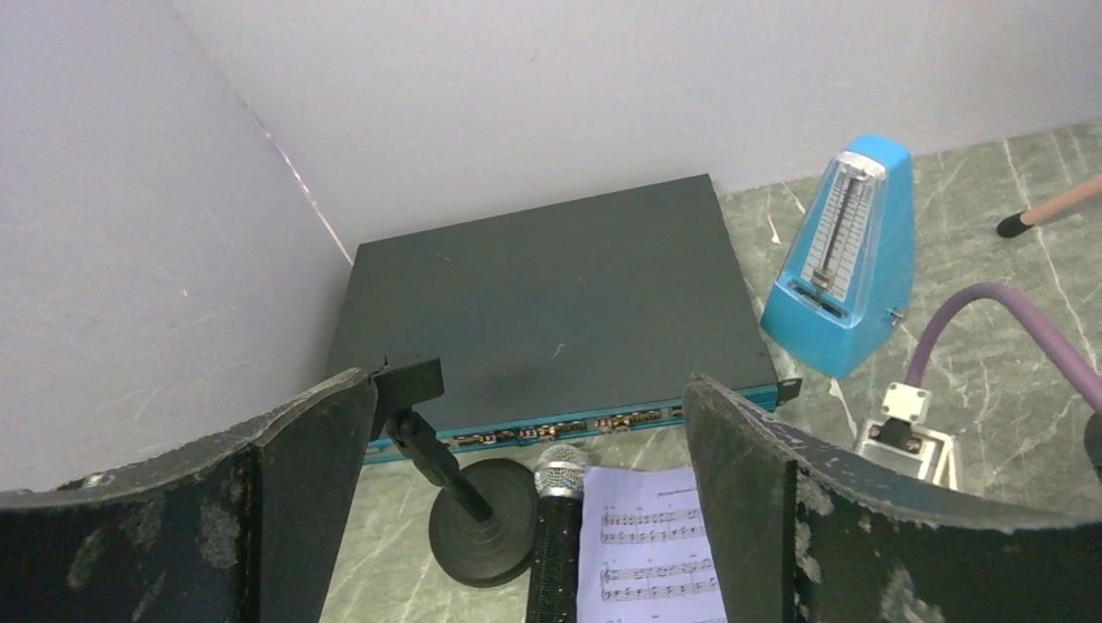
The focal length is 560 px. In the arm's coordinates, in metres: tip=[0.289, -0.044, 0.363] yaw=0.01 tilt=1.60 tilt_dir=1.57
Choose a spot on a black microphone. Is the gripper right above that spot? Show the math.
Black microphone: at (559, 545)
Spot straight below the gripper: below the image
Gap right in the image ≈ -0.054 m
Gap up in the image ≈ 0.066 m
Image right, in the arm's axes = (cos(yaw), sin(yaw)) = (cos(0.01), sin(0.01)) = (1.000, 0.010)
Image up, in the arm's axes = (-sin(yaw), cos(yaw)) = (-0.010, 1.000)
Move = gap right · image right + gap up · image up = -0.054 · (1.000, 0.010) + 0.066 · (-0.010, 1.000) = (-0.055, 0.065) m
Target = tip + move = (0.289, -0.044) + (-0.055, 0.065) = (0.234, 0.021) m
Length of the move = √((-0.055)² + 0.065²) = 0.085 m
Lined up (within 0.02 m)? 0.085 ≥ 0.02, so no
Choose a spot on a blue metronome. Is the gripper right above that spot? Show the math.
Blue metronome: at (842, 260)
Spot straight below the gripper: below the image
Gap right in the image ≈ 0.192 m
Gap up in the image ≈ 0.239 m
Image right, in the arm's axes = (cos(yaw), sin(yaw)) = (cos(0.01), sin(0.01)) = (1.000, 0.010)
Image up, in the arm's axes = (-sin(yaw), cos(yaw)) = (-0.010, 1.000)
Move = gap right · image right + gap up · image up = 0.192 · (1.000, 0.010) + 0.239 · (-0.010, 1.000) = (0.190, 0.241) m
Target = tip + move = (0.289, -0.044) + (0.190, 0.241) = (0.479, 0.197) m
Length of the move = √(0.190² + 0.241²) = 0.307 m
Lined up (within 0.02 m)? 0.307 ≥ 0.02, so no
